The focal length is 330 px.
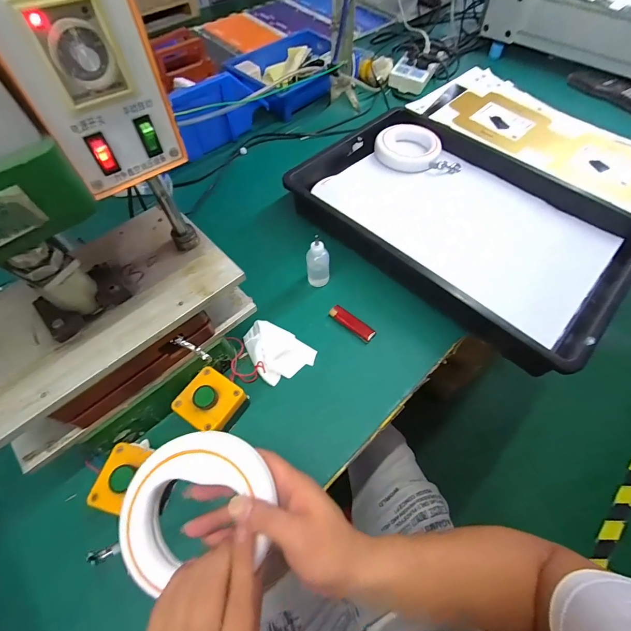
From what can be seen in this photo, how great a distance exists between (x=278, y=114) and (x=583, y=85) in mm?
838

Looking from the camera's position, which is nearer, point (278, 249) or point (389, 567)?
point (389, 567)

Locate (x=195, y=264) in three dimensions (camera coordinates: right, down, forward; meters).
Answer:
(-0.143, -0.062, 0.408)

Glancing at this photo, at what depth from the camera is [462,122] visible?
2.656 ft

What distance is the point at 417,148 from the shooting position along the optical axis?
693 mm

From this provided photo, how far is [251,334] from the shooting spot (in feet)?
1.75

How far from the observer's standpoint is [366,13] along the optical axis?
113.1 cm

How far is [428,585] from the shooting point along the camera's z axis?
0.996ft

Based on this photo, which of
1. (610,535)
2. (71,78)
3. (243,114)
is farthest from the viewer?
(610,535)

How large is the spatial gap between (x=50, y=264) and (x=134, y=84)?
7.31 inches

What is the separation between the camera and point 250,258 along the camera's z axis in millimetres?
687

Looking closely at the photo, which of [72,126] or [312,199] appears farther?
[312,199]

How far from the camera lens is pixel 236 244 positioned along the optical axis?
685 millimetres

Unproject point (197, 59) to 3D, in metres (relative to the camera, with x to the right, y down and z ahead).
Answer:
(-0.248, -0.540, 0.721)

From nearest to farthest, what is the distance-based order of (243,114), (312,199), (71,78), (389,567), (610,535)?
(71,78)
(389,567)
(312,199)
(243,114)
(610,535)

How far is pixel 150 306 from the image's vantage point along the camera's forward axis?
0.39m

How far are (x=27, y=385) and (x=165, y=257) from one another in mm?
188

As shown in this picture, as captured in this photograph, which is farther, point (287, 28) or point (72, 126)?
point (287, 28)

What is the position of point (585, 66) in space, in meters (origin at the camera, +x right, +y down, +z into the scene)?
(0.724, -0.668, 0.871)

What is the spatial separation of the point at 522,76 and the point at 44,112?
1.27 m

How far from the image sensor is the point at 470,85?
90.1 cm

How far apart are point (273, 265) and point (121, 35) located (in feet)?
1.57

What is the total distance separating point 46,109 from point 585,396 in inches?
65.01
